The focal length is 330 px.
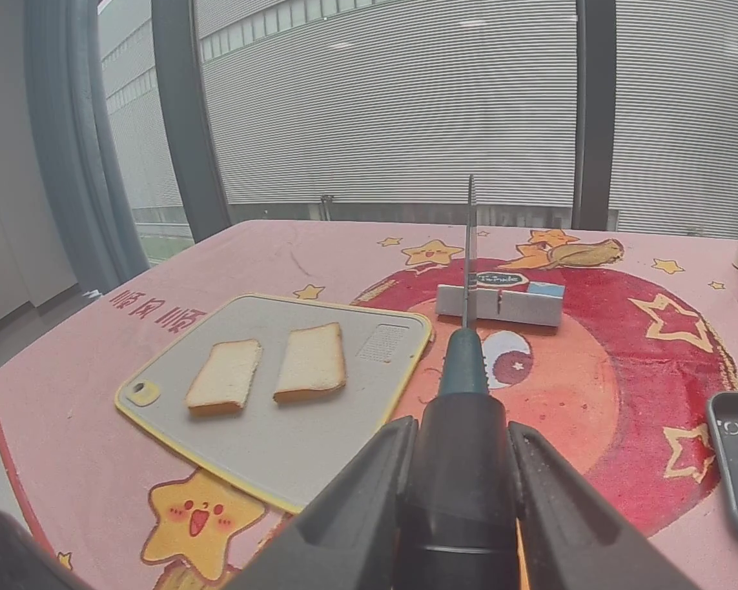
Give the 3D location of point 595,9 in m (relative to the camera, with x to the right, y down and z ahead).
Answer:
(0.394, -0.543, 0.396)

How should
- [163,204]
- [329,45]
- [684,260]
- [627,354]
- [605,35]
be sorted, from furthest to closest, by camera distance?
[163,204] → [329,45] → [605,35] → [684,260] → [627,354]

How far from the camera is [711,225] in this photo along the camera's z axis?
535 millimetres

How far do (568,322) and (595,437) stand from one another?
126 mm

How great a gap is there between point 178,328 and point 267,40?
1.014 m

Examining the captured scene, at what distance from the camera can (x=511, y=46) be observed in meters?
0.615

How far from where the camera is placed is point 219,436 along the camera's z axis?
24.2 cm

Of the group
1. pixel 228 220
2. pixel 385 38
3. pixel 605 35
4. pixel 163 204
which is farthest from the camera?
pixel 163 204

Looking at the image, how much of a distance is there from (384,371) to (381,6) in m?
0.930

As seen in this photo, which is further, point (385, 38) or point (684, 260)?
point (385, 38)

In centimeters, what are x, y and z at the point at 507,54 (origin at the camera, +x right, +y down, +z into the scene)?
(30.0, -57.5, 62.9)

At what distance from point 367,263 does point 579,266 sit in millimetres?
276

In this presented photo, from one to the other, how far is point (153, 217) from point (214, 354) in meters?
1.840

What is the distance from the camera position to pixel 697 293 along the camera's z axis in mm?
249

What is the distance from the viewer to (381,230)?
56.6 centimetres

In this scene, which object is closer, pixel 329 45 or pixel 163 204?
pixel 329 45

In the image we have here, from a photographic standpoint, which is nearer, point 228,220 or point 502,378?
point 502,378

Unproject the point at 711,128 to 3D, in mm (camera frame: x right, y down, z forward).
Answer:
(746, -367, 436)

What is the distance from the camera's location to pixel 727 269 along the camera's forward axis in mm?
262

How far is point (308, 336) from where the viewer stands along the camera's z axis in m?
0.310

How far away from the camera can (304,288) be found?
0.428 metres

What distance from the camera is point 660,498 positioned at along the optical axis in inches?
4.91

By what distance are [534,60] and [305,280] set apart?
0.712 metres
